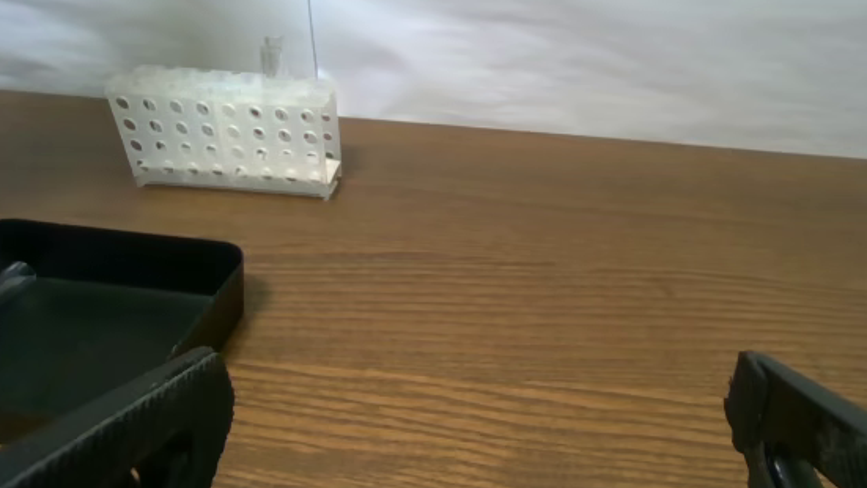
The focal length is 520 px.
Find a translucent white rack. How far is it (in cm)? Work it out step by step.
Position in the image: (236, 131)
Edges: (117, 123), (339, 138)
Apparent span = √((339 - 117)² + (138 - 123)²) = 223 px
True span ≈ 18.9 cm
Distance from the camera = focal length × true span / apparent span = 520 × 18.9 / 223 = 44.1 cm
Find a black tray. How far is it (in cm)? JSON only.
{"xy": [99, 299], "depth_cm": 34.0}
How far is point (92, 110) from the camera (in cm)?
59.7
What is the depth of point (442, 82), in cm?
60.7
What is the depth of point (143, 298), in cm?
34.4
